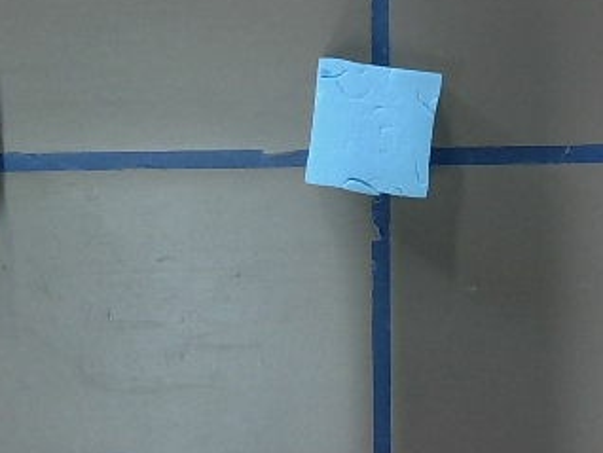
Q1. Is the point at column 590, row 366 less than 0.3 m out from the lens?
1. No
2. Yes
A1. 1. No

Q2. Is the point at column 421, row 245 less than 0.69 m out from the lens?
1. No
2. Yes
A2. 2. Yes

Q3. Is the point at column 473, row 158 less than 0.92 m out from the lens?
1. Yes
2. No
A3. 1. Yes

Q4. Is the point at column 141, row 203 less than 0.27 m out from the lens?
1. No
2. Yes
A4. 1. No

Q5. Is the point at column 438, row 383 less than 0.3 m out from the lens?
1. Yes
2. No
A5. 2. No

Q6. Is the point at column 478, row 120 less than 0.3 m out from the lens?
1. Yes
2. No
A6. 2. No

